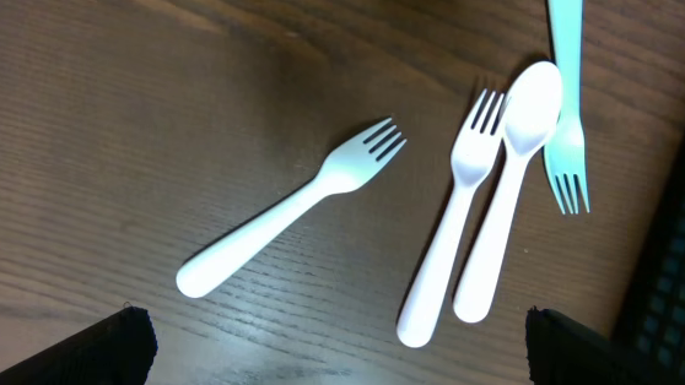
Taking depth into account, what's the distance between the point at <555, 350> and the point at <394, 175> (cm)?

16.2 cm

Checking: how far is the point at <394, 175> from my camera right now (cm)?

24.0 cm

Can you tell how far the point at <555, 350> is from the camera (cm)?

8.5 cm

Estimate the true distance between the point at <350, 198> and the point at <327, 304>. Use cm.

6.7 cm

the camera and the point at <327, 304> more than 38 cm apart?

no

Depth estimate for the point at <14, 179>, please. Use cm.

22.4 cm

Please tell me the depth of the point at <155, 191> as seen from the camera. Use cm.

23.1 cm

